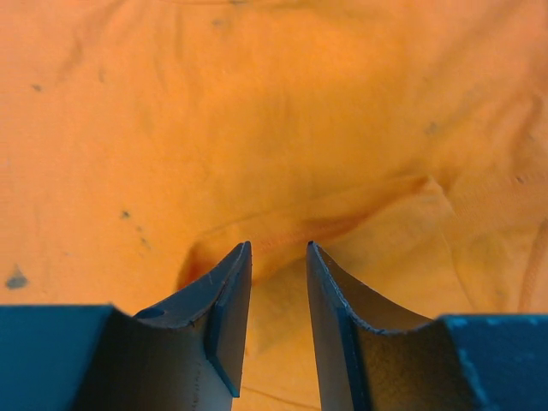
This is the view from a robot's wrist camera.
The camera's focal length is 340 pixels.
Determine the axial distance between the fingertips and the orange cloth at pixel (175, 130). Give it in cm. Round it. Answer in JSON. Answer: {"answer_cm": 7}
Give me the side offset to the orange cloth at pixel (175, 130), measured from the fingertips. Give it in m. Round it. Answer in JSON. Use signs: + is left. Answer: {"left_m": 0.06}
